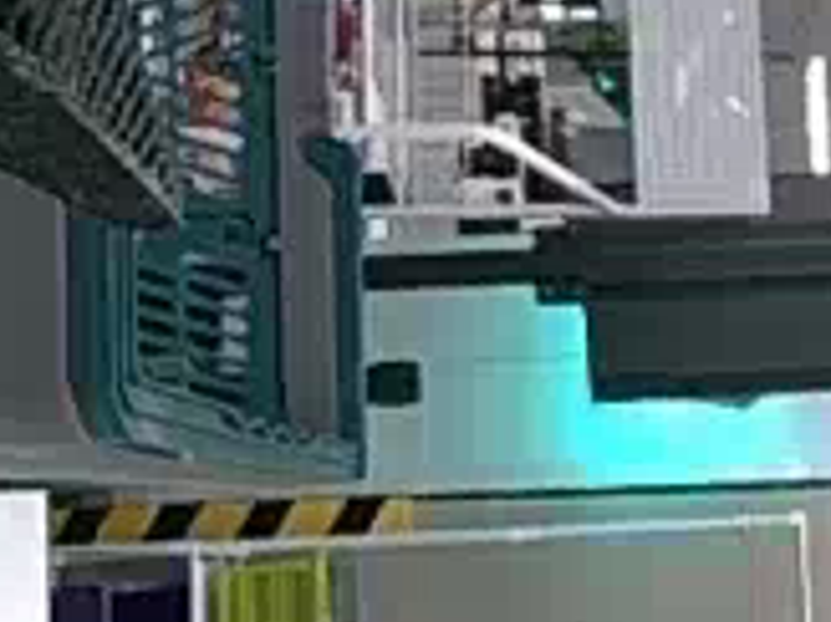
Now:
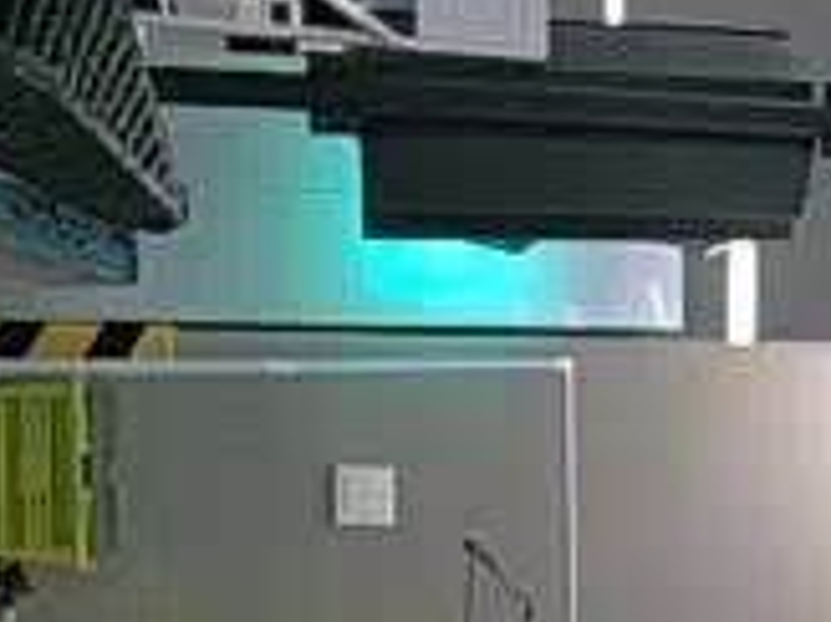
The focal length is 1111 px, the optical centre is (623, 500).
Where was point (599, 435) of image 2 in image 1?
out of view
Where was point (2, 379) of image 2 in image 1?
[253, 558]
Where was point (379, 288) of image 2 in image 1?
[605, 451]
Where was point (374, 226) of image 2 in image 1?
[601, 391]
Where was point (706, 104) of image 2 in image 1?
out of view
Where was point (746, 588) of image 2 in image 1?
out of view
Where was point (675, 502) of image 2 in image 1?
out of view
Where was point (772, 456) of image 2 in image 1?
out of view
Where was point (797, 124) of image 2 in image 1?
out of view
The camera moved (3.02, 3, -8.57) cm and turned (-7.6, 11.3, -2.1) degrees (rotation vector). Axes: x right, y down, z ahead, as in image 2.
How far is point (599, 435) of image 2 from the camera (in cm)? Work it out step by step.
Match in image 1: out of view, so can't triangulate
Depth by eye ≈ 246.1 cm
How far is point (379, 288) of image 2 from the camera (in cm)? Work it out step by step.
Match in image 1: (605, 451)
Lens distortion: small
With the camera's turn undone = (605, 451) rotated by (7.6, -11.3, 2.1) degrees = (385, 293)
Parallax in x = 385 − 379 = 6 px, too small to triangulate
Depth by eye ≈ 237.3 cm
